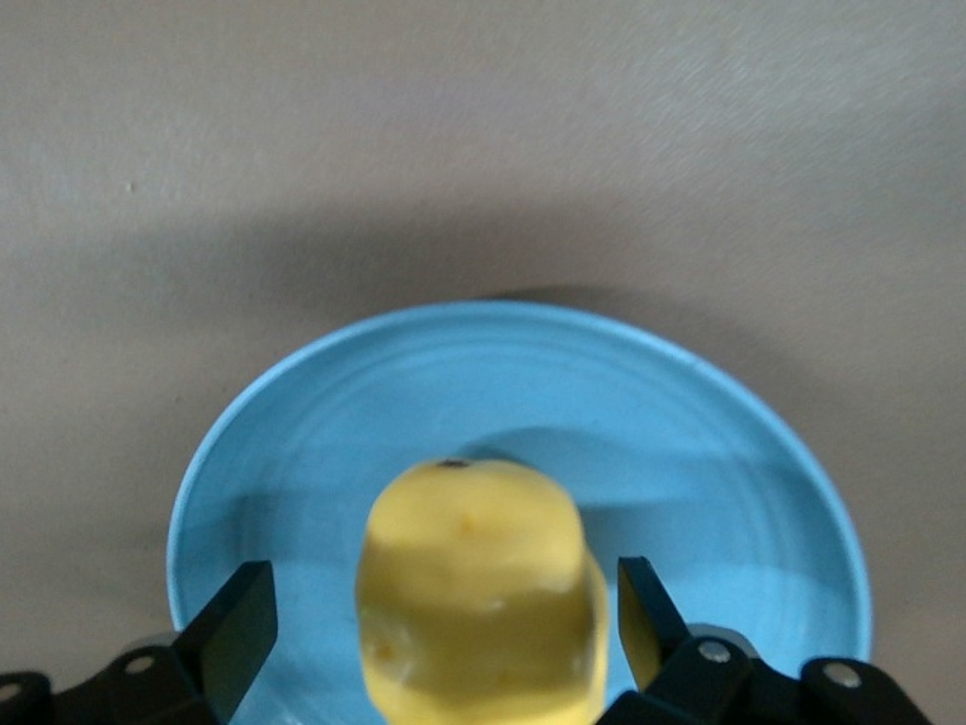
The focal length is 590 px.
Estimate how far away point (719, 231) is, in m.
0.150
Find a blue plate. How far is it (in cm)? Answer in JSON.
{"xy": [686, 475], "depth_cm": 16.2}
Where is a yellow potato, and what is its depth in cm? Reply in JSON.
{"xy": [480, 592], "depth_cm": 13.8}
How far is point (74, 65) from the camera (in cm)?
15.9
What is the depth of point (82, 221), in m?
0.172
